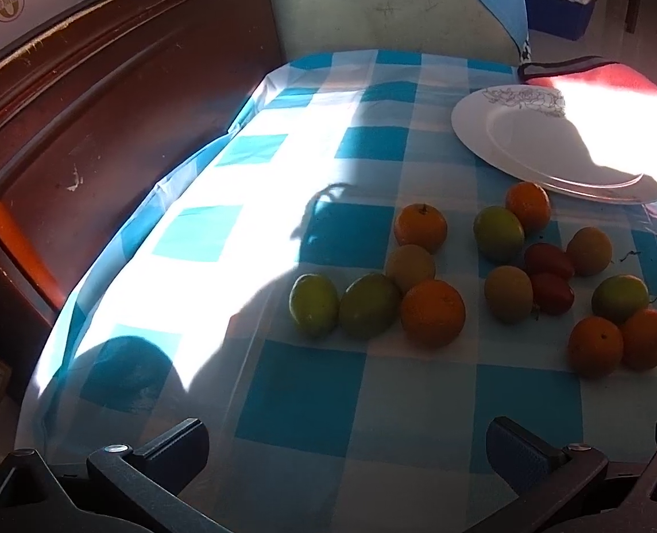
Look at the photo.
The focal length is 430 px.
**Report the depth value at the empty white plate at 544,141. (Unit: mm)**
about 320mm

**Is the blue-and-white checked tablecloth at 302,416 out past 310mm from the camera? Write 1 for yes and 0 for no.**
0

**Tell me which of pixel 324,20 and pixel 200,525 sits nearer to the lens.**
pixel 200,525

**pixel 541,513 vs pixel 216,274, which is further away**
pixel 216,274

